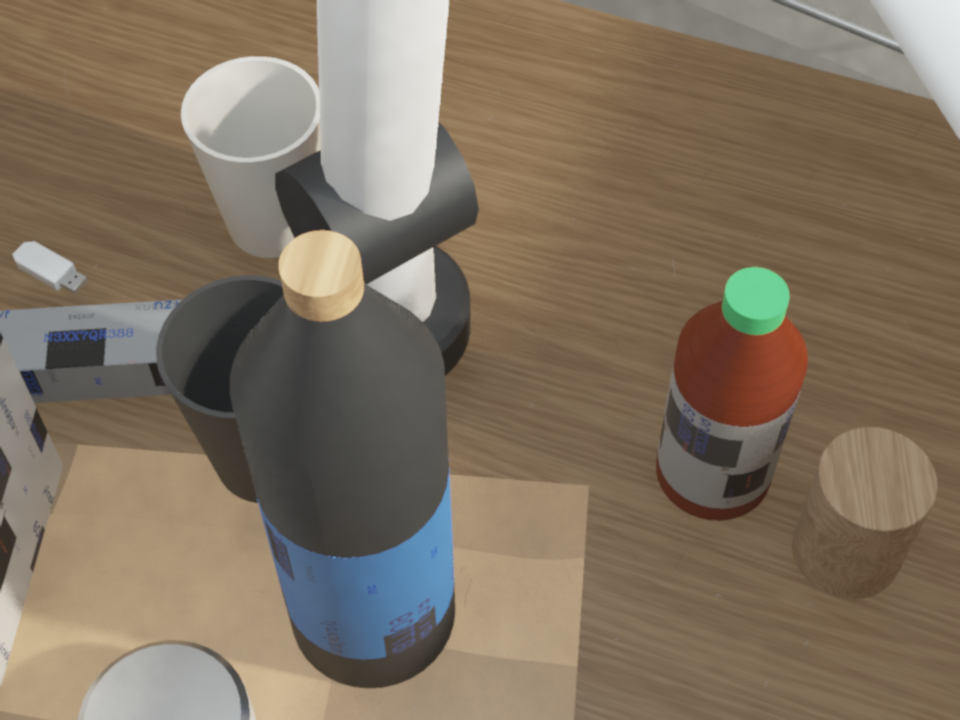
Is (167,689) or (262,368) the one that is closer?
(262,368)

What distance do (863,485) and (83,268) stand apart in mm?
486

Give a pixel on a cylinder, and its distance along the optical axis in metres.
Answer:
[863, 512], 0.771 metres

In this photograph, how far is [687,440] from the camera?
0.807 meters

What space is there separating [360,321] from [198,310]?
0.808 ft

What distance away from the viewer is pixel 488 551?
850 mm

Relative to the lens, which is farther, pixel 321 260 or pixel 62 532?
pixel 62 532

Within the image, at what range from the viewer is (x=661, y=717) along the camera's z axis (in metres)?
0.799

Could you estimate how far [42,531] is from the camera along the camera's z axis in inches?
33.59

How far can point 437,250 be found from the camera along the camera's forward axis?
0.919 metres

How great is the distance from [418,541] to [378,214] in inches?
7.21

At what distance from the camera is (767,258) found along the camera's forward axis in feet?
3.144

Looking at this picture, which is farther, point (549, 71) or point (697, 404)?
point (549, 71)

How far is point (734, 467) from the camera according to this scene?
80.9 cm

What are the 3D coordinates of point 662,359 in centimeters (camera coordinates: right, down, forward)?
(10.8, 0.0, 91.9)

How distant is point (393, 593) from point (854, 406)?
12.80 inches

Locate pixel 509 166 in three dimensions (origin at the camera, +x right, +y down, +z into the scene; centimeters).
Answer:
(1.9, -12.4, 99.9)

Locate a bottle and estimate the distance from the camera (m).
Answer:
[350, 466], 0.612 m

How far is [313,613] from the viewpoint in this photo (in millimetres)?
741
